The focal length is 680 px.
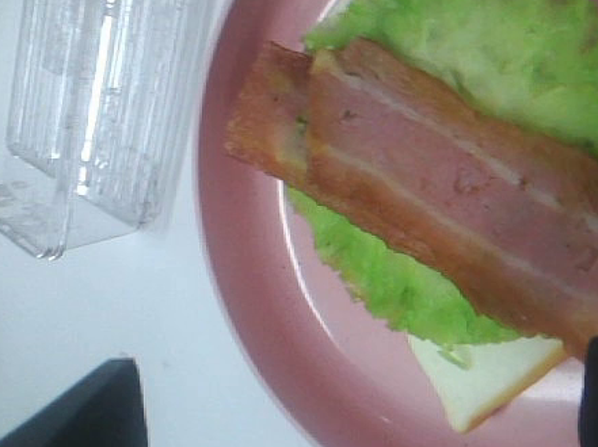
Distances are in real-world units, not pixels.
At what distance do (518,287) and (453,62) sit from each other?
0.067m

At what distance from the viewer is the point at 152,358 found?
1.086 feet

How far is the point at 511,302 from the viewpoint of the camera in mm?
180

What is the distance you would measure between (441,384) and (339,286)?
5.7 cm

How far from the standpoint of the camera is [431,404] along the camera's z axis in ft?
0.749

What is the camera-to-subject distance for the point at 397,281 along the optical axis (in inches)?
8.31

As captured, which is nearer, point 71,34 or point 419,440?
point 419,440

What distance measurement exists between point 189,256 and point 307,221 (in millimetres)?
94

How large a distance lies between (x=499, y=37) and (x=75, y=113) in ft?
0.776

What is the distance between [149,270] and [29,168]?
0.349 feet

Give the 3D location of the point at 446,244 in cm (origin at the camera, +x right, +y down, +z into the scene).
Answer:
(4.3, 0.6, 19.4)

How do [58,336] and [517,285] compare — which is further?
[58,336]

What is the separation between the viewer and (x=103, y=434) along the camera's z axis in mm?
104

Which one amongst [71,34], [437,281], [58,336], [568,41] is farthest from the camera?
[58,336]

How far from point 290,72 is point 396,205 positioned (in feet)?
0.186

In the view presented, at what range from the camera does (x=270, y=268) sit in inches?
10.24

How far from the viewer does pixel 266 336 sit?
0.829 ft

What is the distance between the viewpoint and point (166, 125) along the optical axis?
311mm

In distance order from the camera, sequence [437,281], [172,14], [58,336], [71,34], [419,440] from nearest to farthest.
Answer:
[437,281], [419,440], [172,14], [71,34], [58,336]

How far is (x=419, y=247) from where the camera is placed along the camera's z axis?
7.92 inches

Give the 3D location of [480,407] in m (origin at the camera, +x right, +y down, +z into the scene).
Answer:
(0.055, 0.055, 0.202)

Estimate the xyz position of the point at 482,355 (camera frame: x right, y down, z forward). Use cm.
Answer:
(5.4, 3.9, 19.9)

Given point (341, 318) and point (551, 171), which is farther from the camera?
point (341, 318)
